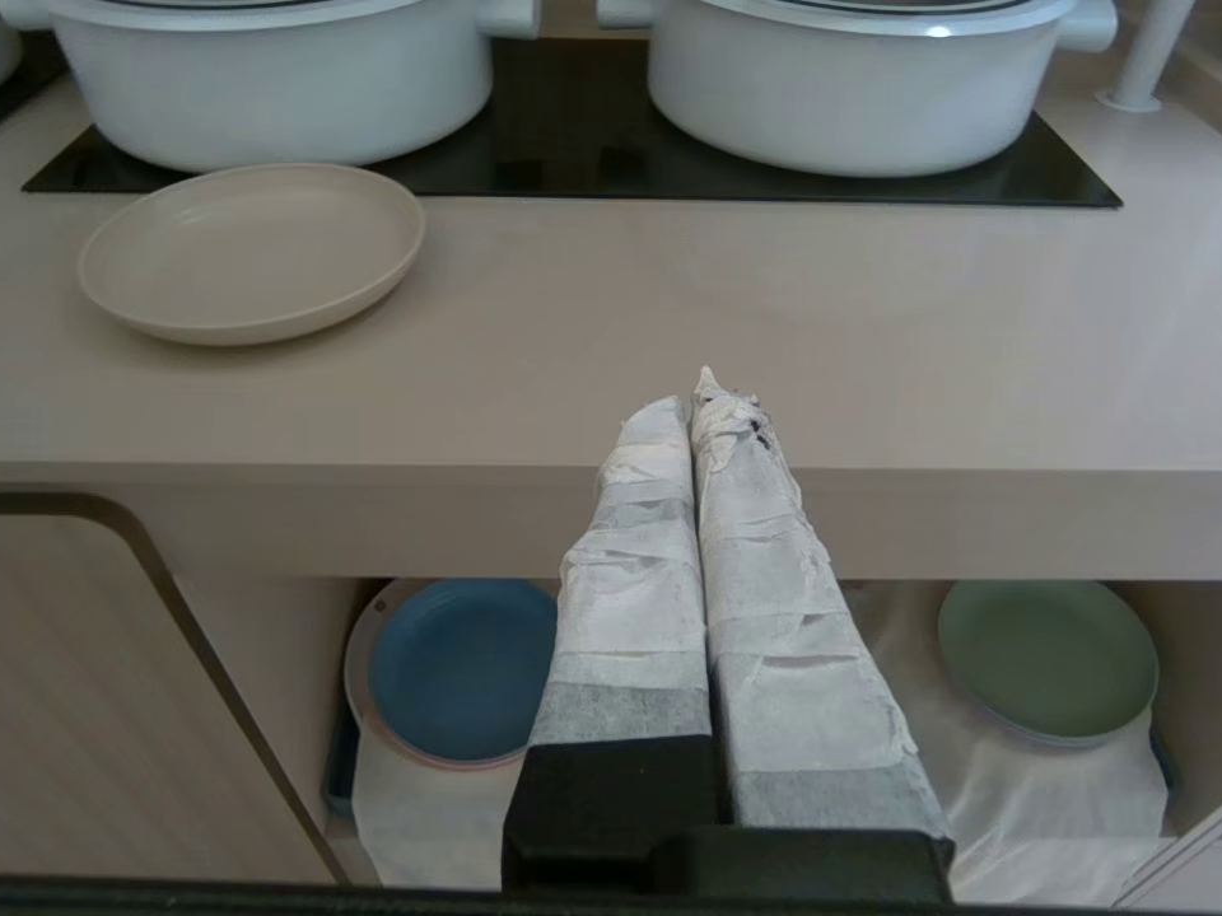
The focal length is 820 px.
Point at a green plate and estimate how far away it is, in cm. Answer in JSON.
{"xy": [1046, 658], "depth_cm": 77.3}
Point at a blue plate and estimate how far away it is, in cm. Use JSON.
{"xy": [460, 669], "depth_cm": 76.1}
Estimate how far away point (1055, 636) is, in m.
0.788
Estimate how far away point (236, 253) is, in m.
0.500
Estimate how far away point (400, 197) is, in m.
0.518
